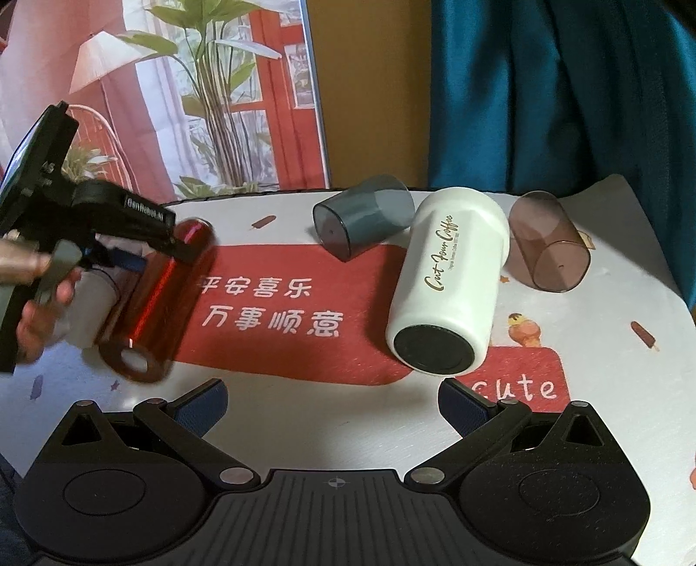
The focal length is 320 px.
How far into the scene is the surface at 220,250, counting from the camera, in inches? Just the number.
15.2

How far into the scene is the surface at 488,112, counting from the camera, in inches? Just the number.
13.2

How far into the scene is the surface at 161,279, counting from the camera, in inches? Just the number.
10.1

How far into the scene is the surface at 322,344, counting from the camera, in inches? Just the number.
10.1

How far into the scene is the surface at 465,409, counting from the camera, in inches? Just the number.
4.0

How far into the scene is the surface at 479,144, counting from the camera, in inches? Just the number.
14.7

